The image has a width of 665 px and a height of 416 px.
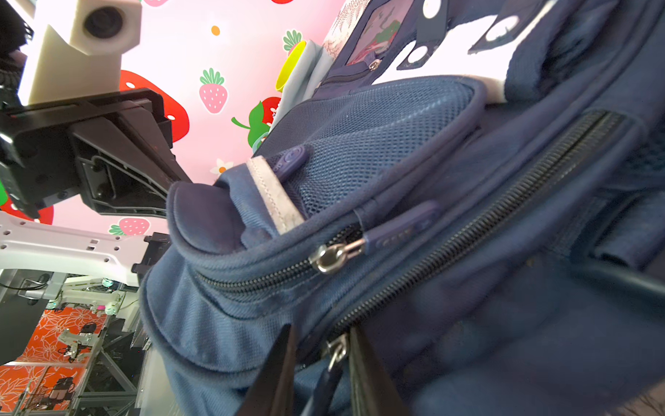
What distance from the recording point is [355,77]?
25.3 centimetres

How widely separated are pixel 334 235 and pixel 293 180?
0.137 ft

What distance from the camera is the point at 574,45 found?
9.7 centimetres

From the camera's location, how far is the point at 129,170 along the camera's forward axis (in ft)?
0.489

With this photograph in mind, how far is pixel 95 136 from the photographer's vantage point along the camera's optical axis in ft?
0.461

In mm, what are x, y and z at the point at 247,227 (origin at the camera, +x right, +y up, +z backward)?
(-38, -8, -106)

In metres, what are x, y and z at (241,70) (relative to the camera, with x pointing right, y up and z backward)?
(-0.228, 0.322, -0.593)

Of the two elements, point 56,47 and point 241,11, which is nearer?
point 56,47

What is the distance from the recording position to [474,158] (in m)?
0.097

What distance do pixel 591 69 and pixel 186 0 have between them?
680 mm

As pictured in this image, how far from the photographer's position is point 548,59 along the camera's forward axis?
0.335 ft

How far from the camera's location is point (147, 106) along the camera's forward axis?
18.6 centimetres

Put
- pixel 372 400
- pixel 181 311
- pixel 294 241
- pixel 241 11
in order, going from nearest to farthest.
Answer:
pixel 372 400 → pixel 294 241 → pixel 181 311 → pixel 241 11

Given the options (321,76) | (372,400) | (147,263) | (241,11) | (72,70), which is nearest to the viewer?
(372,400)

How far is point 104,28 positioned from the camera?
4.73 inches

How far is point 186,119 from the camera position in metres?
0.589

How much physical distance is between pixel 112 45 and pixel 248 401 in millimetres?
177

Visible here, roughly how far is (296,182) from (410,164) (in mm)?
52

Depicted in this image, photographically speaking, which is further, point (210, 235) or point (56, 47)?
point (56, 47)

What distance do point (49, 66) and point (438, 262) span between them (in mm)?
219

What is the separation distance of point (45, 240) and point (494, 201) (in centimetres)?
50.4

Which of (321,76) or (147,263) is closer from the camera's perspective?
(147,263)

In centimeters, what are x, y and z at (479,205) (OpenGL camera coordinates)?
(5.4, 0.1, -9.2)
